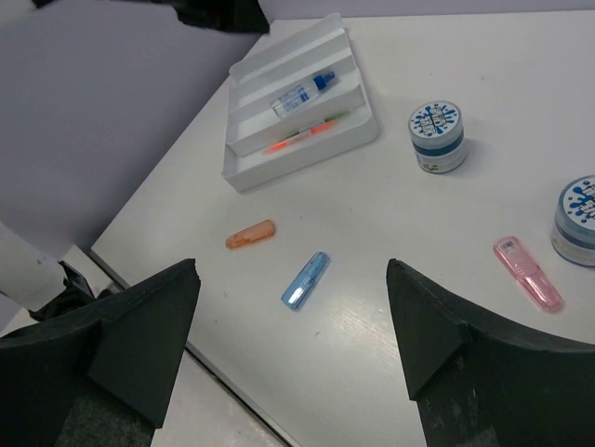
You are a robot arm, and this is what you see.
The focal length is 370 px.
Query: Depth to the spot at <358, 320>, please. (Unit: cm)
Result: about 43.3 cm
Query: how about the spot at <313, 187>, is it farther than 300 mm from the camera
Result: yes
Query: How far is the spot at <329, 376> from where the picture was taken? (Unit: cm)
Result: about 41.4 cm
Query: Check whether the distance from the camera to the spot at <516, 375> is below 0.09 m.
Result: yes
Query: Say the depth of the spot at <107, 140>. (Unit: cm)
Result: about 75.5 cm
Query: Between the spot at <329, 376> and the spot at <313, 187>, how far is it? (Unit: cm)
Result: about 27.8 cm
